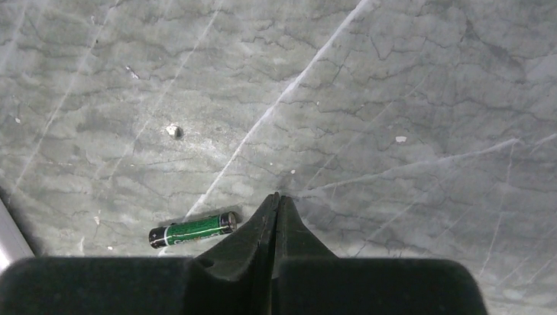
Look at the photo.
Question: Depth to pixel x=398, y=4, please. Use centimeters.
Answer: 12.0 cm

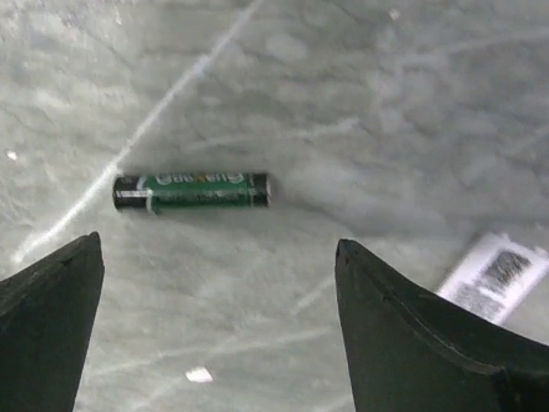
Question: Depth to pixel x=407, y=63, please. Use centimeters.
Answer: 12.9 cm

